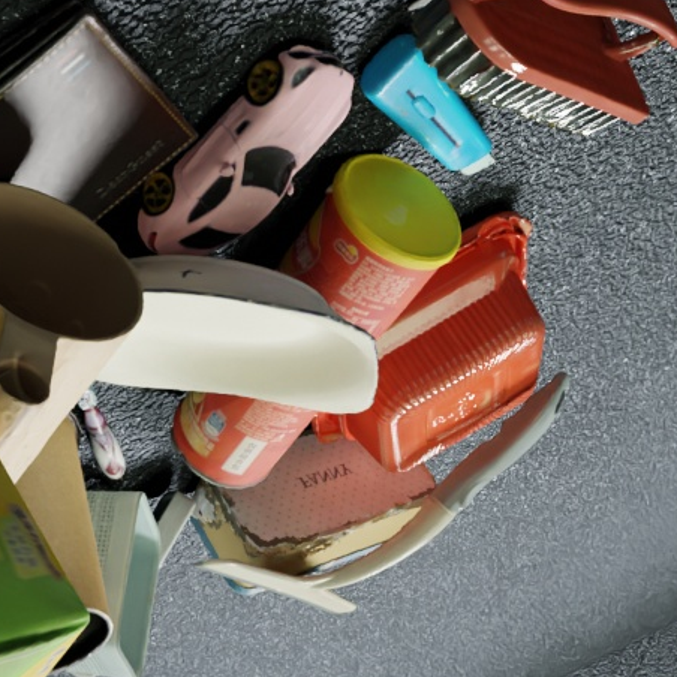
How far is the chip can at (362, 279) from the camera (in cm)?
75.2
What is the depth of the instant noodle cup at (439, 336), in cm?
87.4
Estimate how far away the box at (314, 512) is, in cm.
97.3
